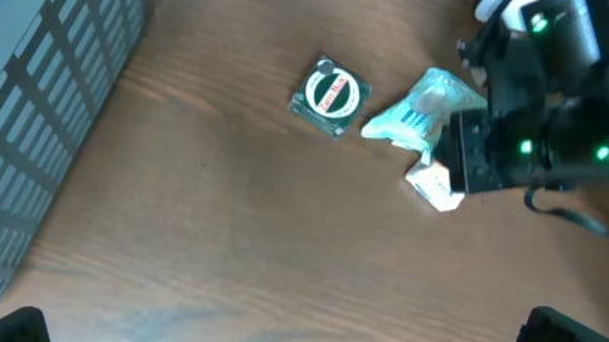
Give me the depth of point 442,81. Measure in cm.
50.4 centimetres
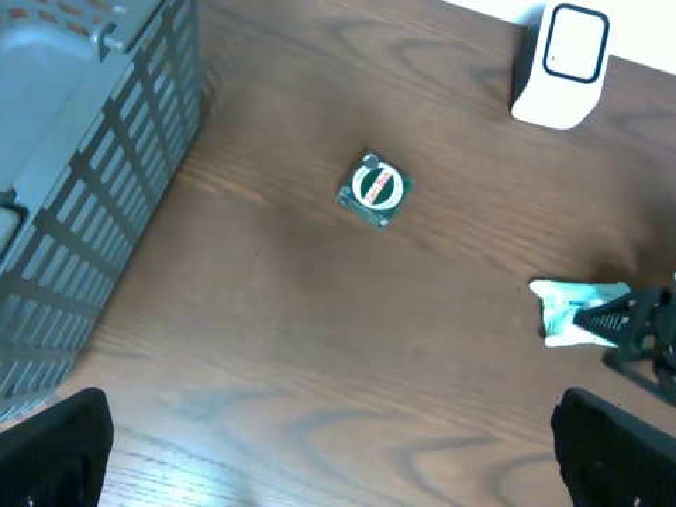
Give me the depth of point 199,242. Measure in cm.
47.3 centimetres
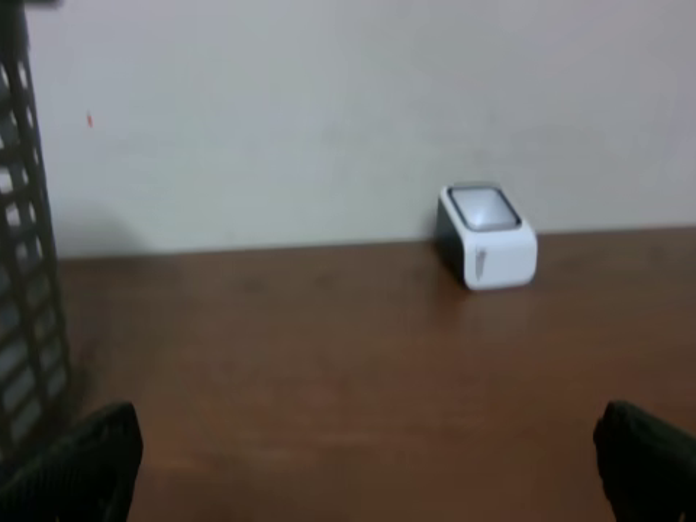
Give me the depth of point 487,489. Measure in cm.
30.1 centimetres
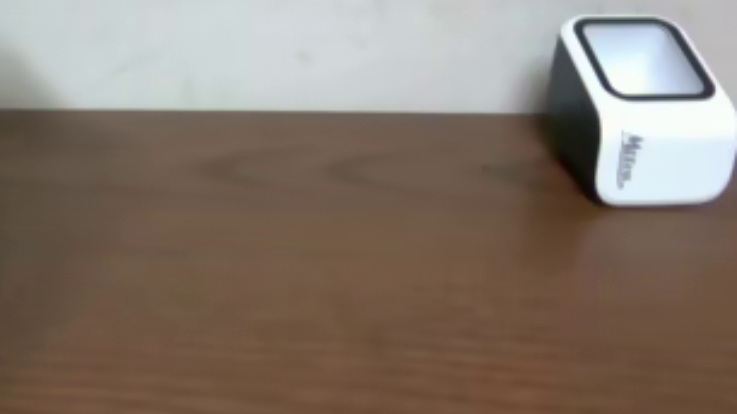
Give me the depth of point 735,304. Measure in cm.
44.2 centimetres
